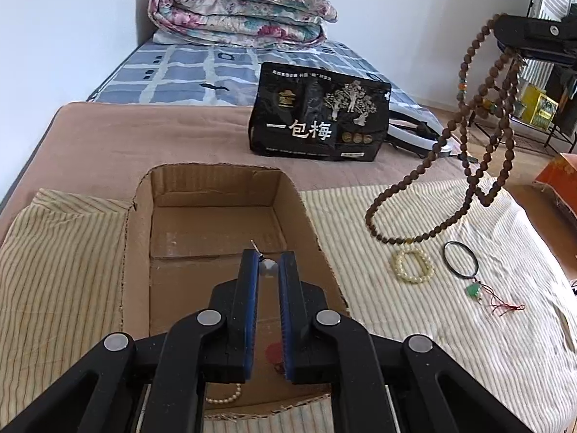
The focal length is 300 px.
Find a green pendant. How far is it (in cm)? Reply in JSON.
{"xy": [472, 290], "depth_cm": 32.0}
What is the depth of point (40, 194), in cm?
32.6
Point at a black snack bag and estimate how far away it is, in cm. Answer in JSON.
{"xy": [318, 119], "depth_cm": 47.6}
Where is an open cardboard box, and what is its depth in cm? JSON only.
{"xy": [139, 245], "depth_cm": 27.0}
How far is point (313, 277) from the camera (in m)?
0.28
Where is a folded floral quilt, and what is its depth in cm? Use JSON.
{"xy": [241, 8], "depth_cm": 100.2}
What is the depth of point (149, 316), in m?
0.24
